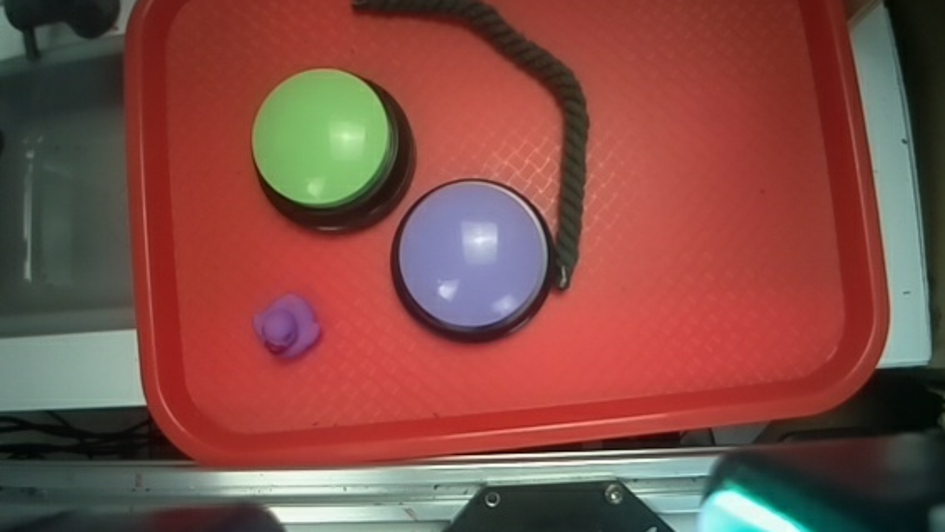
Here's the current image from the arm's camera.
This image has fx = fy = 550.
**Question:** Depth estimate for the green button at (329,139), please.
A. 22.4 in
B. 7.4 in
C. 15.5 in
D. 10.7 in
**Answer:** D

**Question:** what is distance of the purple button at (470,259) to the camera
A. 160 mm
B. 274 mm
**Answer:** B

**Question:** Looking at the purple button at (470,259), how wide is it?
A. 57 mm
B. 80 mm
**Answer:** B

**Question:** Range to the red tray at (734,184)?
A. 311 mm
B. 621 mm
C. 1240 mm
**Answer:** A

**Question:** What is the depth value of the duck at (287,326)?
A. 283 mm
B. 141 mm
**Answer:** A

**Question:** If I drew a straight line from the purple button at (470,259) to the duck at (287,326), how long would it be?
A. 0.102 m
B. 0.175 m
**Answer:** A

